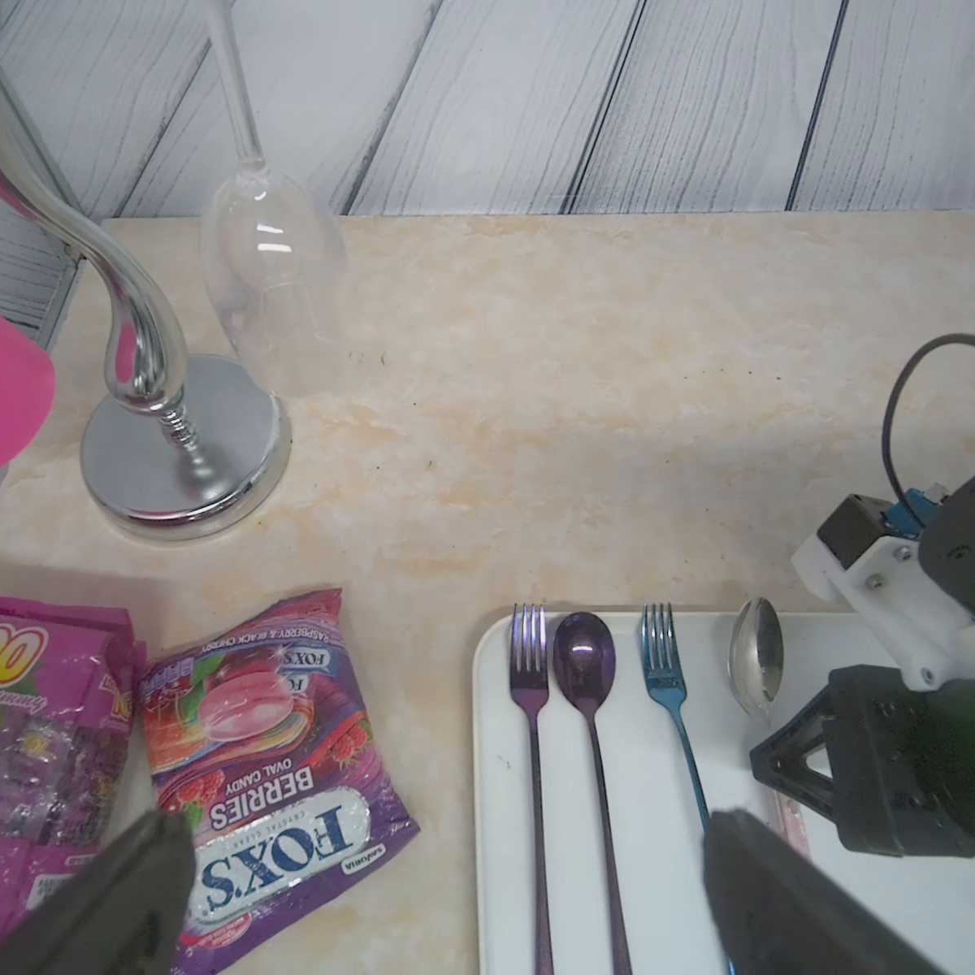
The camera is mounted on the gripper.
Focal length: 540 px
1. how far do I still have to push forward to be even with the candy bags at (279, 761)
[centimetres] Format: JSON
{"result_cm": 14.1}
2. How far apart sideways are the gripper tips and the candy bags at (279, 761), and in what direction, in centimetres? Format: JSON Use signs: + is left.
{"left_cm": 7.8}
